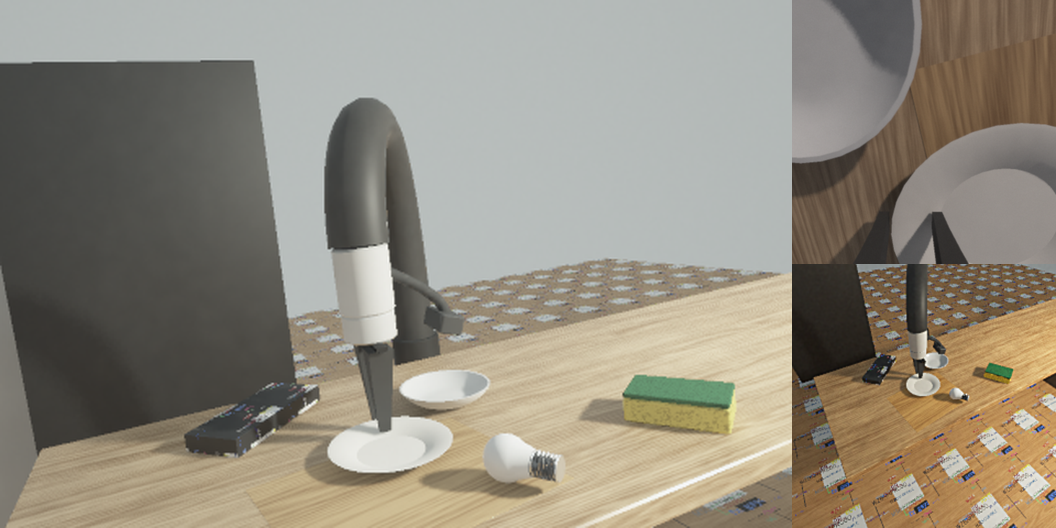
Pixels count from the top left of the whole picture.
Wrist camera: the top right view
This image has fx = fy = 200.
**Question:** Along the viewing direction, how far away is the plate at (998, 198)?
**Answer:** roughly 13.1 centimeters

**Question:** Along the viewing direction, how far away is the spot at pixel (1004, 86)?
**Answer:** roughly 11.4 centimeters

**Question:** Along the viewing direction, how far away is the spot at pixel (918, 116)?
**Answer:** roughly 11.7 centimeters

